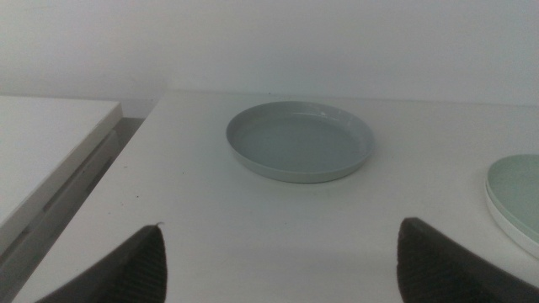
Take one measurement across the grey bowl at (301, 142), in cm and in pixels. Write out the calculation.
Real size ~ 17.7 cm
Opposite edges: (228, 141), (373, 141)
Size in the image = 373 - 228 = 145 px
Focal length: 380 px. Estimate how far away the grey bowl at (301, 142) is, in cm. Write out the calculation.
Distance = focal length * real size / size in the image = 380 * 17.7 / 145 = 46.4 cm
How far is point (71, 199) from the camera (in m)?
0.460
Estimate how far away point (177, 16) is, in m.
0.561
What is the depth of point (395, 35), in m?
0.562
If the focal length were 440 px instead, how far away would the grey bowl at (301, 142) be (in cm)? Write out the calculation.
Distance = focal length * real size / size in the image = 440 * 17.7 / 145 = 53.7 cm
